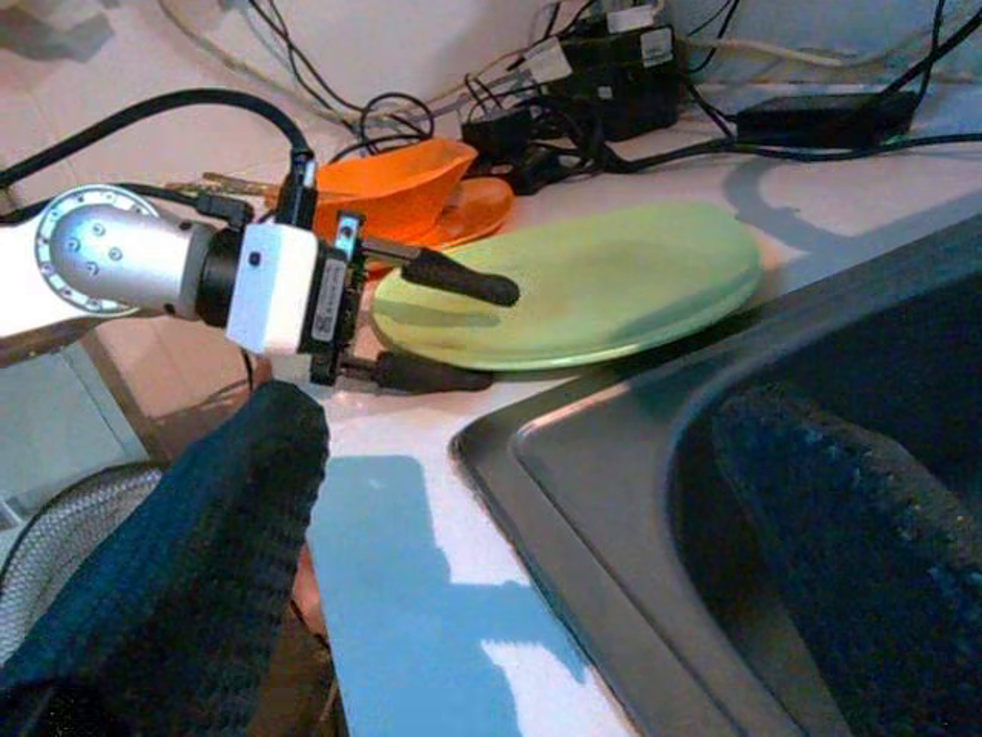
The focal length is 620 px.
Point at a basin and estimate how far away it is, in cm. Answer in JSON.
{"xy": [594, 472], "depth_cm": 23.4}
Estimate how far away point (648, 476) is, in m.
0.228
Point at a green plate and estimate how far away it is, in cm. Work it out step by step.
Location: (622, 283)
Edge pixels: (381, 332), (758, 255)
Size in pixels = √((758 − 381)² + (332 − 255)²) = 385 px
Physical size ≈ 21.7 cm
Depth = focal length × physical size / size in pixels = 620 × 21.7 / 385 = 34.9 cm
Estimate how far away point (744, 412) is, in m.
0.091
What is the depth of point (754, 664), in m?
0.167
